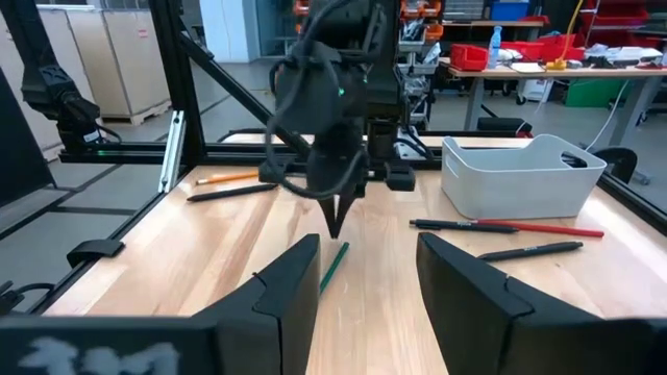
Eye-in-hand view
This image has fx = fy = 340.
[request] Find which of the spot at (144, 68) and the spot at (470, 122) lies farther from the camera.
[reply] That's the spot at (144, 68).
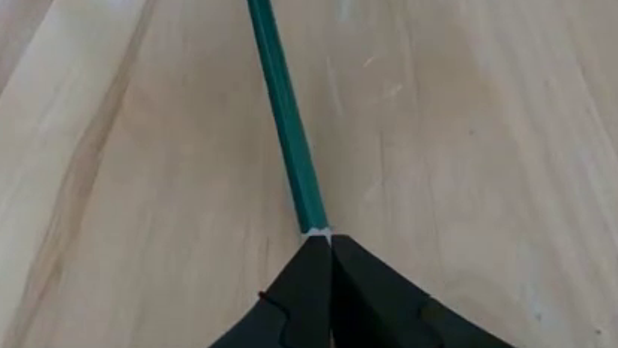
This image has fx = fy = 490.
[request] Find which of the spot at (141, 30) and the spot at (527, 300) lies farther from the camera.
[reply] That's the spot at (141, 30).
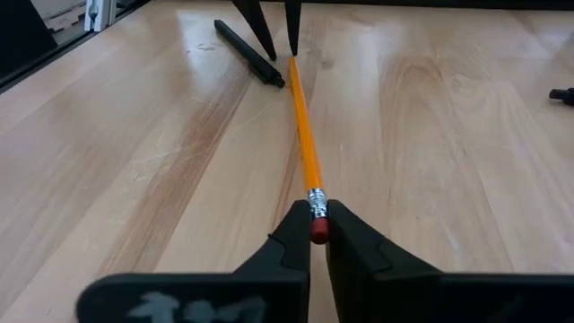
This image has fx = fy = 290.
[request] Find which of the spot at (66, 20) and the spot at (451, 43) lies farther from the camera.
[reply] That's the spot at (66, 20).
